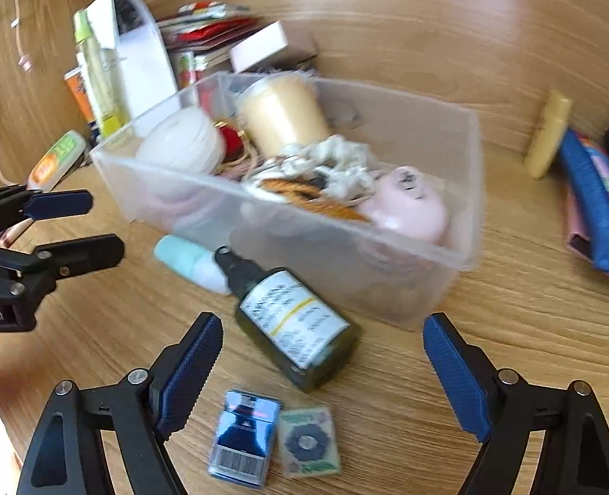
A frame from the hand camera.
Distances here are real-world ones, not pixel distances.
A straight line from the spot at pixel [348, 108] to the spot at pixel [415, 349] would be 0.20 m long.
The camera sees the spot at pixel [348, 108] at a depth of 0.23 m.
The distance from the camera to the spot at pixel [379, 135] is 0.23 m.
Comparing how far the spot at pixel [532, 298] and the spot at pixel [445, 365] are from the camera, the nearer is the spot at pixel [445, 365].
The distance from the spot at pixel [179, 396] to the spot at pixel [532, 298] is 0.21 m.
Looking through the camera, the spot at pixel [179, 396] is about 0.07 m away.
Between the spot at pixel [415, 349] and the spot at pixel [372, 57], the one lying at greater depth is the spot at pixel [372, 57].
